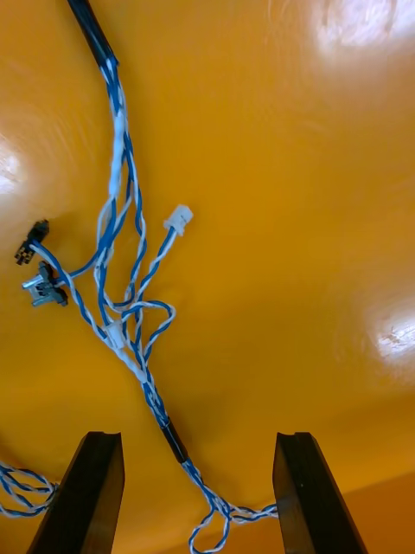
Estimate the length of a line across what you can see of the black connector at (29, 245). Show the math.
True size ~ 1.5 cm
Opposite edges: (18, 264), (46, 220)
Size in pixels = sqrt((46 - 18)**2 + (264 - 220)**2) = 52 px
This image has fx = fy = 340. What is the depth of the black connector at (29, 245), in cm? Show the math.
Depth = focal length * true size / size in pixels = 340 * 1.5 / 52 = 9.8 cm
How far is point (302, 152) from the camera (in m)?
0.103
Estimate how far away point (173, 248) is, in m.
0.110
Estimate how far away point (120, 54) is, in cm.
9.2
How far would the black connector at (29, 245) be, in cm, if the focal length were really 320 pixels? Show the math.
Depth = focal length * true size / size in pixels = 320 * 1.5 / 52 = 9.2 cm
